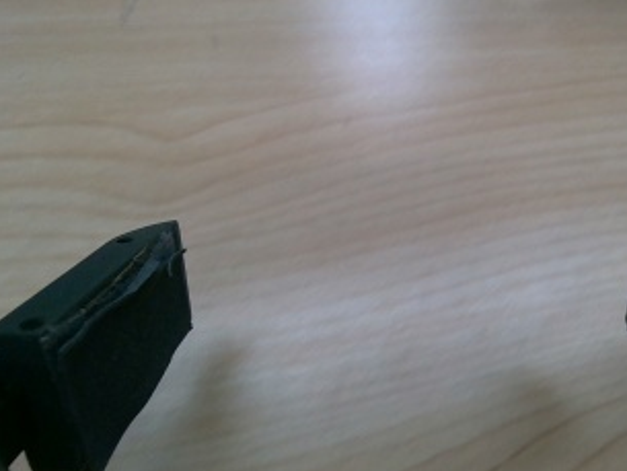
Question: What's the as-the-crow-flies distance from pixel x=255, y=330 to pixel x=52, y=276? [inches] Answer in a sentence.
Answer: The actual distance between pixel x=255, y=330 and pixel x=52, y=276 is close to 2.3 inches.

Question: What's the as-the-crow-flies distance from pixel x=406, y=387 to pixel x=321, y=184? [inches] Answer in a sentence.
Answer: The actual distance between pixel x=406, y=387 and pixel x=321, y=184 is close to 2.6 inches.

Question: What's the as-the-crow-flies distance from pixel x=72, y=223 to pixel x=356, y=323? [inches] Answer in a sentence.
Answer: The actual distance between pixel x=72, y=223 and pixel x=356, y=323 is close to 3.5 inches.

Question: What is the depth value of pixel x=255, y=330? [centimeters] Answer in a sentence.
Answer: The depth of pixel x=255, y=330 is 12.0 centimeters.

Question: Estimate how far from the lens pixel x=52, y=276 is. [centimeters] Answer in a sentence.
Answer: Seen from the camera, pixel x=52, y=276 lies at a depth of 13.0 centimeters.

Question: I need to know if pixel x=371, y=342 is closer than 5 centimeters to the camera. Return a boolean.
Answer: False

